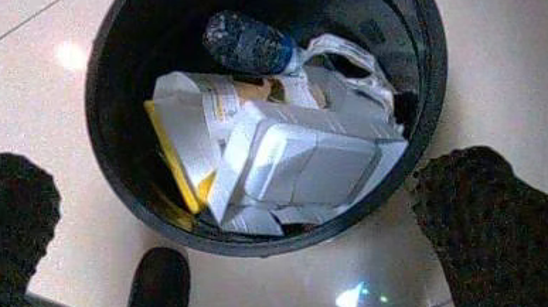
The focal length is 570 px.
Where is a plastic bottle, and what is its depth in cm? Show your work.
Pixel: (238, 41)
Edge pixels: (240, 73), (263, 24)
Span in the image = √((263 − 240)² + (73 − 24)²) = 54 px
Actual span ≈ 4.6 cm
Distance from the camera = focal length × actual span ÷ span in the image = 570 × 4.6 ÷ 54 = 48.6 cm
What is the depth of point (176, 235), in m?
0.399
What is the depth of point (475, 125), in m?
0.551
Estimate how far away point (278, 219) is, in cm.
46.4
